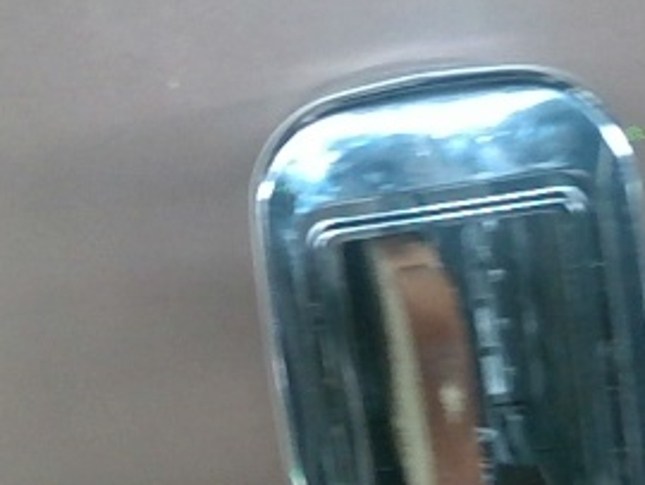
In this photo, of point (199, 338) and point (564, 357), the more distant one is point (199, 338).
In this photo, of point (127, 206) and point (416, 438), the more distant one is point (127, 206).
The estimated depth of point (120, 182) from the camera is 548mm.
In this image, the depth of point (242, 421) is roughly 577mm.
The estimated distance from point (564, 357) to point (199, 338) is 244mm.
